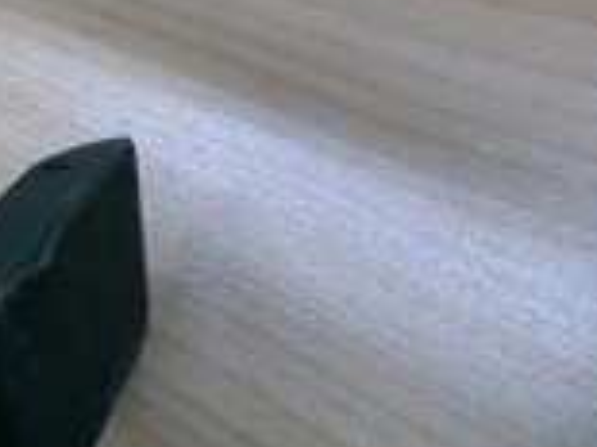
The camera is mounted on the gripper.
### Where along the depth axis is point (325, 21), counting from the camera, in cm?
12.4

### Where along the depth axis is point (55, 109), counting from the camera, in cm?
12.1

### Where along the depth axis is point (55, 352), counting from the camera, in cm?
7.2

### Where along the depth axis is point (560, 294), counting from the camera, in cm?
10.5

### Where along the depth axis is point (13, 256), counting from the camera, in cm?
6.9

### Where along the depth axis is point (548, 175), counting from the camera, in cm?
11.2

